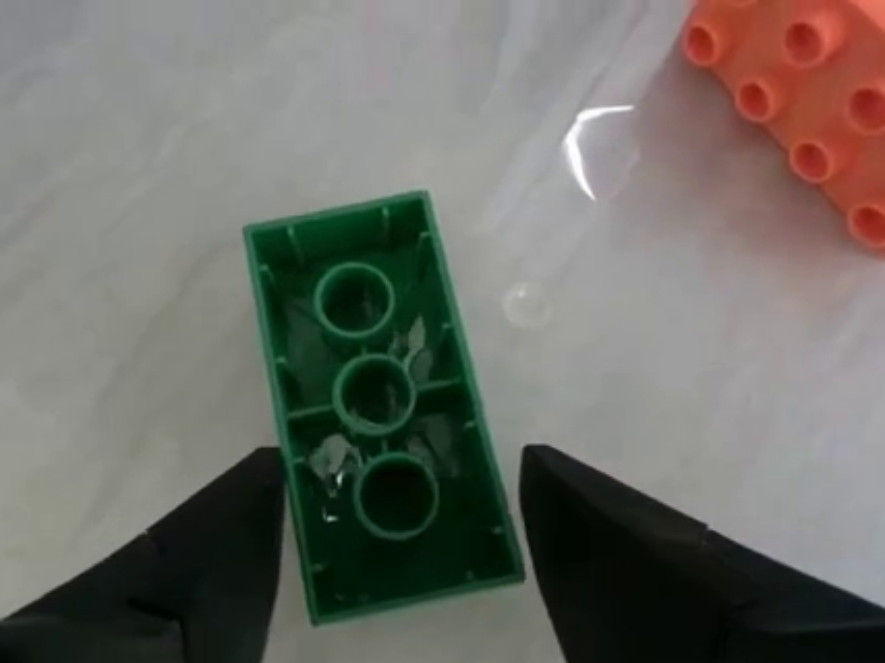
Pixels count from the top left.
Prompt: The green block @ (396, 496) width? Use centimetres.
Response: Looks like 3.0 centimetres.

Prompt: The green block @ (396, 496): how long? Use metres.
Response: I make the green block @ (396, 496) about 0.063 metres.

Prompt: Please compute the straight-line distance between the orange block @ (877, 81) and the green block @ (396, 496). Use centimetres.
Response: Roughly 10.2 centimetres.

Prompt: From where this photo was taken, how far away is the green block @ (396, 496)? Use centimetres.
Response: 10.5 centimetres, roughly.

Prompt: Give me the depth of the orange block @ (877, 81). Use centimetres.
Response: I'd estimate 10.7 centimetres.

